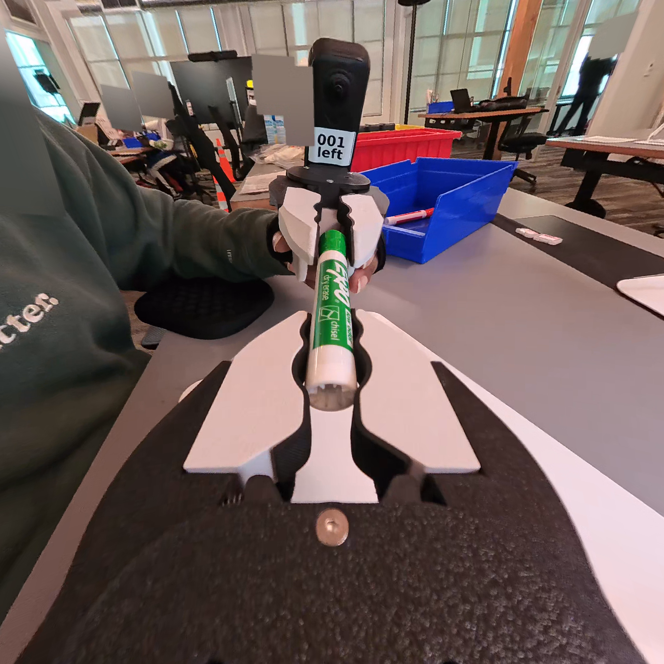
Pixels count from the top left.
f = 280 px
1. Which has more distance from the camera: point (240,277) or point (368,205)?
point (240,277)
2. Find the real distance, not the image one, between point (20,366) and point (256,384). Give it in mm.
229 mm
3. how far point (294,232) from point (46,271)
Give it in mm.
227 mm
